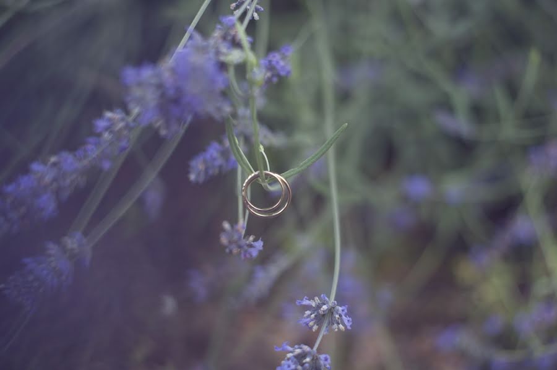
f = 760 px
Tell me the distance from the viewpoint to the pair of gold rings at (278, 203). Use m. 0.328 meters
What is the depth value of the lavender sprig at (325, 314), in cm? 31.2 centimeters
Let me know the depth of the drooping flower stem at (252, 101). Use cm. 30.2 centimeters
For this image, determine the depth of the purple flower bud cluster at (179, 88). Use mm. 278 millimeters
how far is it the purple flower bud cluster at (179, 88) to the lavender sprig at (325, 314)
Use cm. 11.0 centimeters
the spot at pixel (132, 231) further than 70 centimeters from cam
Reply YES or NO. NO
